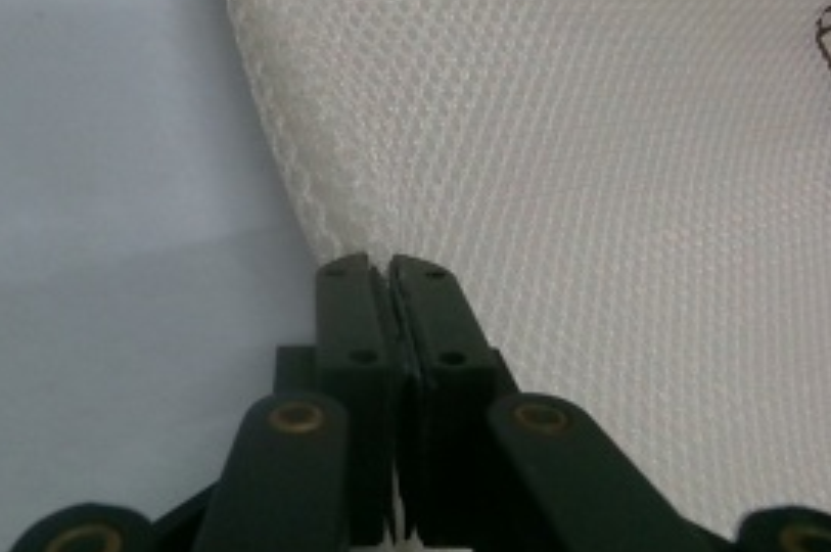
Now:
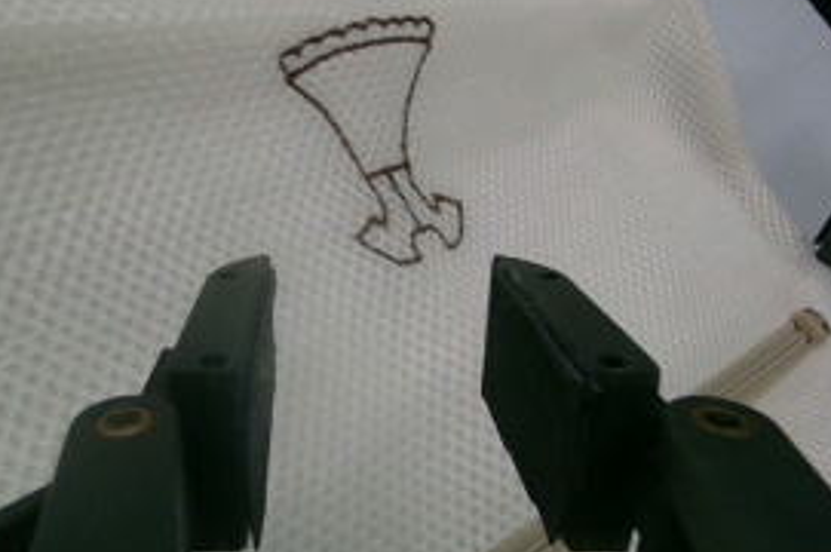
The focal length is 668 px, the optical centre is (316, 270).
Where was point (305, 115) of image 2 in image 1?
[819, 72]
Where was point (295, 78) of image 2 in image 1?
[824, 34]
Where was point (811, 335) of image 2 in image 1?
out of view
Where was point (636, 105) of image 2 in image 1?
out of view
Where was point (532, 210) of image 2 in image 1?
out of view
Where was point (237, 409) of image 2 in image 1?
on the gripper
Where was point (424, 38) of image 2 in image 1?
out of view
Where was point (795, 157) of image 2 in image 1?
out of view
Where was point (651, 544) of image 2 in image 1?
on the gripper
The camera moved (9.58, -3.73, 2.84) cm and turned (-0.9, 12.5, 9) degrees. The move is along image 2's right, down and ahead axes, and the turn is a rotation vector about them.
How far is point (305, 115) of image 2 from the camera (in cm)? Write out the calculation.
Same point in image 1: (819, 72)
Lens distortion: small
Corrected for the turn = (819, 72) rotated by (0.9, -12.5, -9) degrees = (591, 28)
Parallax in x = 591 − 305 = 286 px
Pixels from centre = 591 − 316 = 275 px
Depth = (focal length × move right − pixels from centre × move ahead) ÷ parallax = (668 × 9.58 − 275 × 2.84) ÷ 286 = (6399.44 − 781) ÷ 286 = 5618.44 ÷ 286 = 19.6 cm
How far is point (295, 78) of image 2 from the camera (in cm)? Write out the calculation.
Same point in image 1: (824, 34)
Lens distortion: small
Corrected for the turn = (824, 34) rotated by (0.9, -12.5, -9) degrees = (590, -6)
Parallax in x = 590 − 295 = 295 px
Pixels from centre = 590 − 316 = 274 px
Depth = (focal length × move right − pixels from centre × move ahead) ÷ parallax = (668 × 9.58 − 274 × 2.84) ÷ 295 = (6399.44 − 778.16) ÷ 295 = 5621.28 ÷ 295 = 19.1 cm
